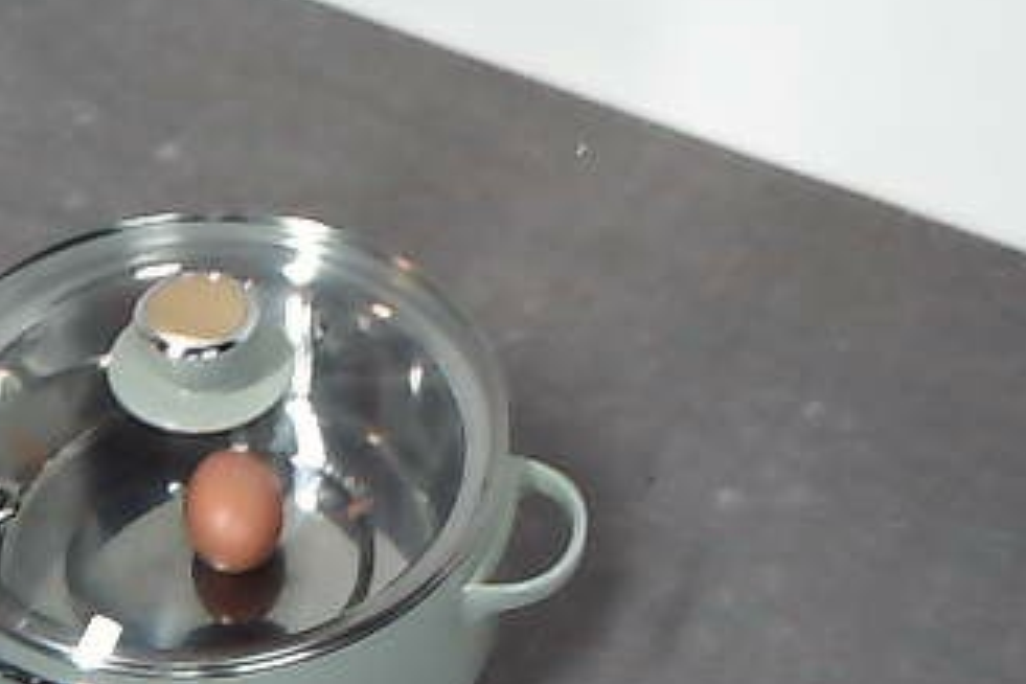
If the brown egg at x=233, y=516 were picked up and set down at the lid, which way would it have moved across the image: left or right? left
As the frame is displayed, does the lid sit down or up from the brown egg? up
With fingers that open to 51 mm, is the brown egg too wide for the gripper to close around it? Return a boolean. false
